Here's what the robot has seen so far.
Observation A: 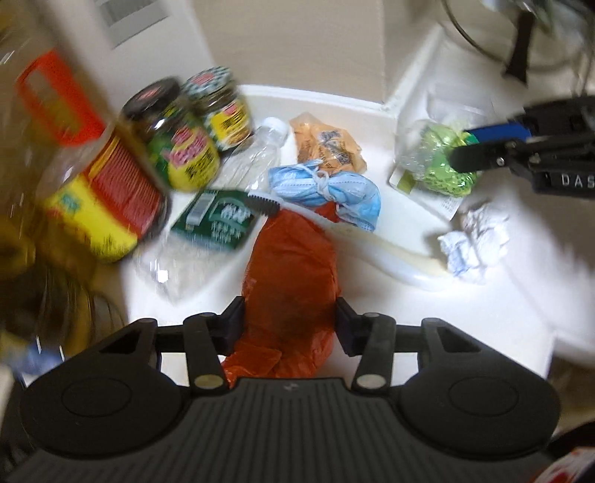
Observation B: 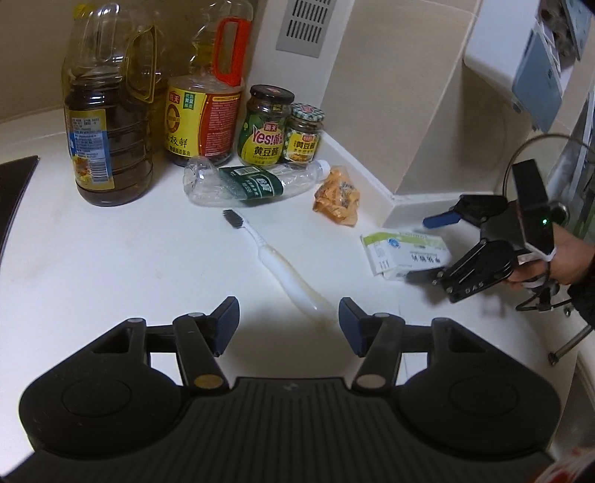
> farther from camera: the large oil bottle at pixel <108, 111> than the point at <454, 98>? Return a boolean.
False
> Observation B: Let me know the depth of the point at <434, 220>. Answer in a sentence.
It's roughly 34.1 centimeters from the lens.
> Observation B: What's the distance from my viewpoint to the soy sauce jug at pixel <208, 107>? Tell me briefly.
Maybe 32.0 centimeters.
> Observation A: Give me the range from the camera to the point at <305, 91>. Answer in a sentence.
Its depth is about 27.2 centimeters.
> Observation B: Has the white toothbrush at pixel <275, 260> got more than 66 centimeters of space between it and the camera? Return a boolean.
False
